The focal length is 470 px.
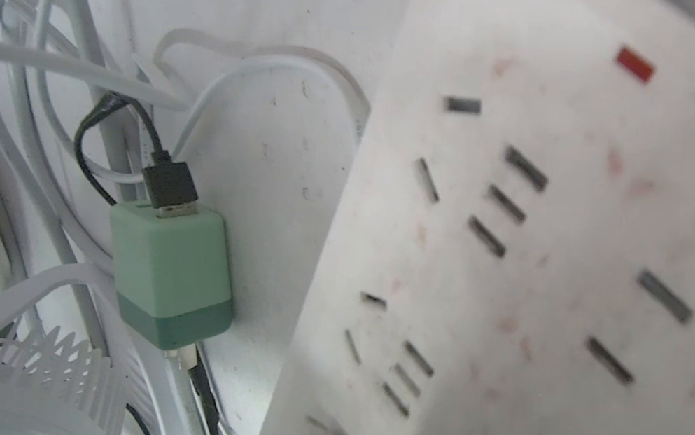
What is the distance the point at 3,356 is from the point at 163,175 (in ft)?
0.37

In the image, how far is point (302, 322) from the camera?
12.9 centimetres

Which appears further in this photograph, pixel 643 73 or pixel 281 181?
pixel 281 181

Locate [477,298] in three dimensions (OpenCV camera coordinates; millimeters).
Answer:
(24, 14, 82)

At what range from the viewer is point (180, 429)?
0.772 feet

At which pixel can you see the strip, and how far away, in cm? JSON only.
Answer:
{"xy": [588, 252], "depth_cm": 6.3}

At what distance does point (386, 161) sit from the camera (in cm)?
9.3

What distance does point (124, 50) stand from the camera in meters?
0.22

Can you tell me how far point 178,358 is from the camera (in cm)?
22.9

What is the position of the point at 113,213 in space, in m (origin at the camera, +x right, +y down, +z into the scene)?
(-0.079, -0.001, 0.196)

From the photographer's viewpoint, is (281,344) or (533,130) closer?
(533,130)

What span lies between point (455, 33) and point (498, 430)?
6.5 centimetres

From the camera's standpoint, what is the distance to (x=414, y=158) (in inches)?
3.44

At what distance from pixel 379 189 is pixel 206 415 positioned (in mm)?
171

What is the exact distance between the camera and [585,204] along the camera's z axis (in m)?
0.06

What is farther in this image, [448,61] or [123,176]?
[123,176]

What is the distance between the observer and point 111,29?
0.728 ft

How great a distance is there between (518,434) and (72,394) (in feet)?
0.71
